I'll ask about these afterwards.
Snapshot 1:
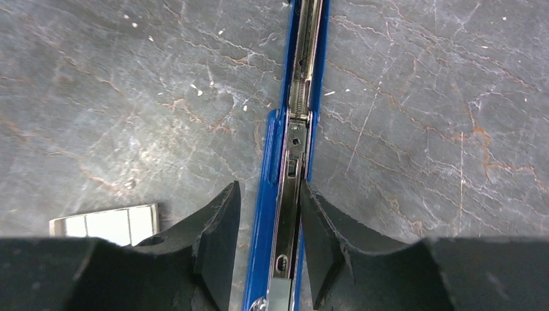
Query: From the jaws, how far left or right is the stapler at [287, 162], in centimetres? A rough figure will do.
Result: right 1 cm
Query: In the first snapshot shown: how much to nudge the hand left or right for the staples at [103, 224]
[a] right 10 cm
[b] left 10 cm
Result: b
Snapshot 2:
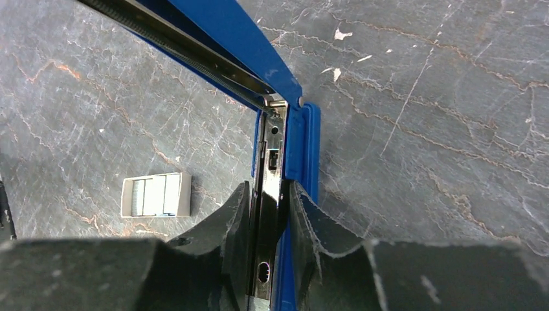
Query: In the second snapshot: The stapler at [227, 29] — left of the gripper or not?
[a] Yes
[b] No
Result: a
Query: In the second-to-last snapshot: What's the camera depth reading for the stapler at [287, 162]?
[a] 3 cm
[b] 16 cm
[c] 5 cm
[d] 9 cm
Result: b
